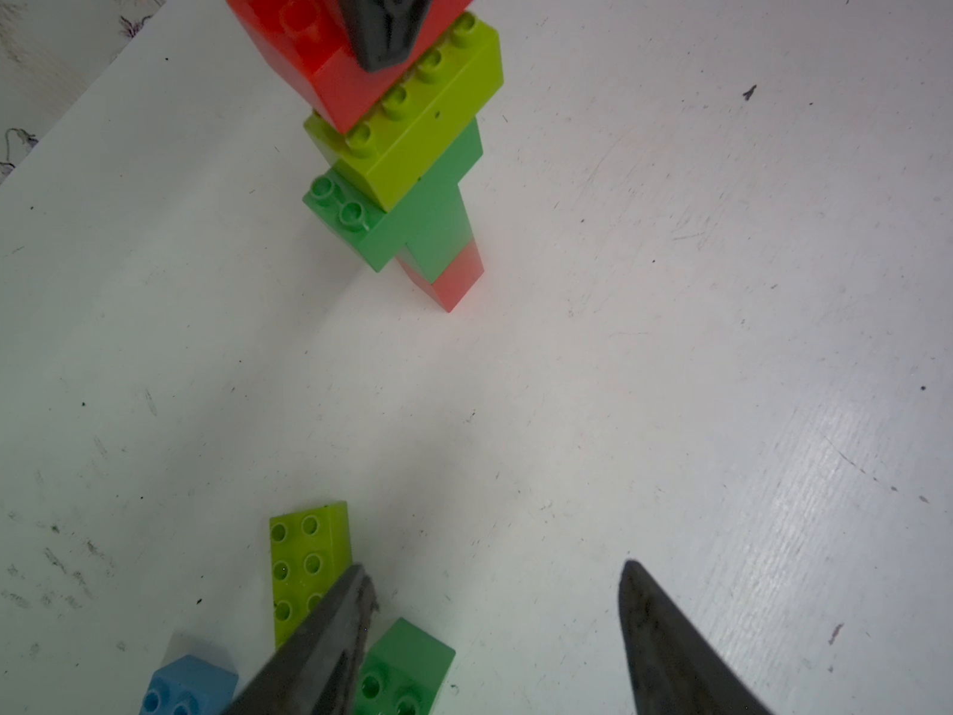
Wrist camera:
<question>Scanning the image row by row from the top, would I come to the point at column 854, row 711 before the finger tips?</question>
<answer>No.</answer>
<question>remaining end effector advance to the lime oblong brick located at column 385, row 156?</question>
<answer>~0.075 m.</answer>
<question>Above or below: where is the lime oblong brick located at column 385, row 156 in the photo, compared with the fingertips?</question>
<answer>Above.</answer>
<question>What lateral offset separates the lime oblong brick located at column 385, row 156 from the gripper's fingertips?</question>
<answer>0.035 m left.</answer>
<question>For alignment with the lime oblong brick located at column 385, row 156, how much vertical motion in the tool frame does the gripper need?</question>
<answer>0.083 m up.</answer>
